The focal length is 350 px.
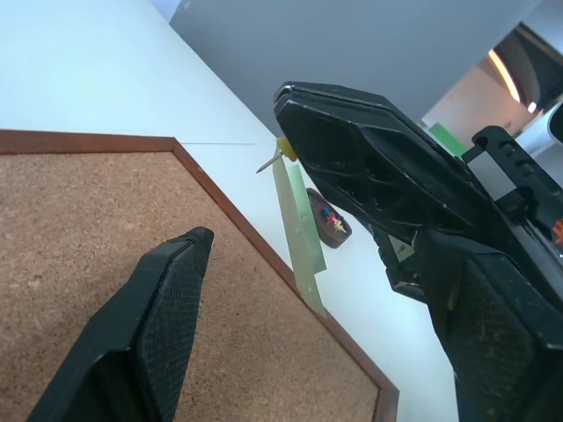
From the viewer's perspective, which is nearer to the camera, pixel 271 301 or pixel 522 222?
pixel 522 222

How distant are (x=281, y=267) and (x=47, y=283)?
0.175 meters

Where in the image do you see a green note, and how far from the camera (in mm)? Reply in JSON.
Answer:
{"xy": [298, 232], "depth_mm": 105}

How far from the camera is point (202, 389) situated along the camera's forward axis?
17.0 centimetres

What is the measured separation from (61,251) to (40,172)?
58 mm

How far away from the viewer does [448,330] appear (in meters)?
0.082

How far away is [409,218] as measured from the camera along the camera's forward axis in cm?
9.8

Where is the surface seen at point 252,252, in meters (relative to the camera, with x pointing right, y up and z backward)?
(-0.024, -0.032, -0.287)

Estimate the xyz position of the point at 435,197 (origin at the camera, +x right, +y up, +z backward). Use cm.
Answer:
(4.2, 0.4, -9.4)

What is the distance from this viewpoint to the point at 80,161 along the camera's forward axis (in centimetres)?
22.6

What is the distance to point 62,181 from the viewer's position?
20.4cm

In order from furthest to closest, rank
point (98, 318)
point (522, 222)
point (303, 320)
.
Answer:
point (303, 320) > point (522, 222) > point (98, 318)

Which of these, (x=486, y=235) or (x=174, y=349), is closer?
(x=174, y=349)

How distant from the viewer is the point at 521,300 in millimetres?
61

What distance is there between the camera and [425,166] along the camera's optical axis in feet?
0.310

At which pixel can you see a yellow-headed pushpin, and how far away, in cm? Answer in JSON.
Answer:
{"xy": [280, 152], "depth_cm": 9.8}

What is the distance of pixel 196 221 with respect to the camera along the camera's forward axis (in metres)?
0.266

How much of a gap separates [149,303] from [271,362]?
0.171 metres

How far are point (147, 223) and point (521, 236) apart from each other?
0.202 m
